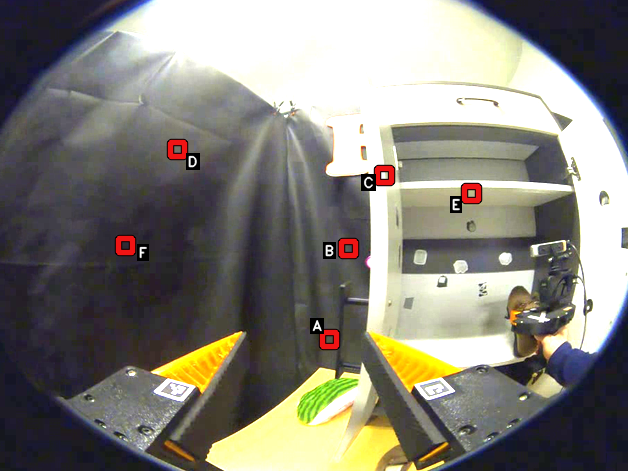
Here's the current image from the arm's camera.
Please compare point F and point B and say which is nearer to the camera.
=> point F
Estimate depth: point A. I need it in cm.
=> 84.9
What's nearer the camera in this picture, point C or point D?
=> point C
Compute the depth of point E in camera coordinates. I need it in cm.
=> 41.8
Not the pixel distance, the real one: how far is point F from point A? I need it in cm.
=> 83.5
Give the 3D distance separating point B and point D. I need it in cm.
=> 67.5
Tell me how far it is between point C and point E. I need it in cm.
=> 38.5
